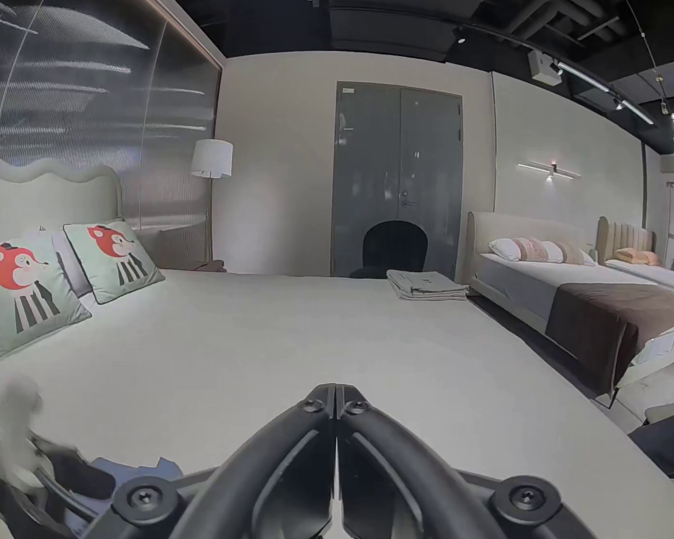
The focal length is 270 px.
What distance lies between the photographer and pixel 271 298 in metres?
1.02

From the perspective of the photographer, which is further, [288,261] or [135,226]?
[288,261]

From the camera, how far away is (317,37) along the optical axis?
7.997 ft

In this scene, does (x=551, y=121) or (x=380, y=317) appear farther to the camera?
(x=551, y=121)

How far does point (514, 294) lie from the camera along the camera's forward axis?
6.354 ft

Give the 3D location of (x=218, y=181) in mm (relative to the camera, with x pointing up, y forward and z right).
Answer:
(986, 2800, -1347)

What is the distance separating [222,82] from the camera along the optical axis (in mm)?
2572

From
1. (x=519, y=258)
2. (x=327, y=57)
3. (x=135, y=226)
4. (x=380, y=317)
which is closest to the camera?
(x=380, y=317)

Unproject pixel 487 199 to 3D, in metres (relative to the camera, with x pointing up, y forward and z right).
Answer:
(0.813, 2.792, 1.746)

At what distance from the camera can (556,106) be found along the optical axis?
2442mm

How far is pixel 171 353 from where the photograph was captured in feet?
1.86

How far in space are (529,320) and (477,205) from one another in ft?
5.24

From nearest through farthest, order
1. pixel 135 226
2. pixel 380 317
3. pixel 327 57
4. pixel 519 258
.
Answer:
pixel 380 317, pixel 135 226, pixel 519 258, pixel 327 57

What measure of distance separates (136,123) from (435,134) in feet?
9.40

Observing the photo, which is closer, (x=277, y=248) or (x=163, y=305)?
(x=163, y=305)

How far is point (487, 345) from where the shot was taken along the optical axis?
2.174 ft

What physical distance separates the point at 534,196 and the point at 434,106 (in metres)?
1.65

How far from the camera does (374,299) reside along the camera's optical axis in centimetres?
104.2

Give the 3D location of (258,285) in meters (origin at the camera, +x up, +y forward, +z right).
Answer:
(-0.070, 1.197, -0.353)

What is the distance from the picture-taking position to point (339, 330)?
2.502 ft

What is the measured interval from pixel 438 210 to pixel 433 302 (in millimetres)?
2123

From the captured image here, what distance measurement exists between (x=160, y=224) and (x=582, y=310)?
305.8cm

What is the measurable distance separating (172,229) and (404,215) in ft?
7.62
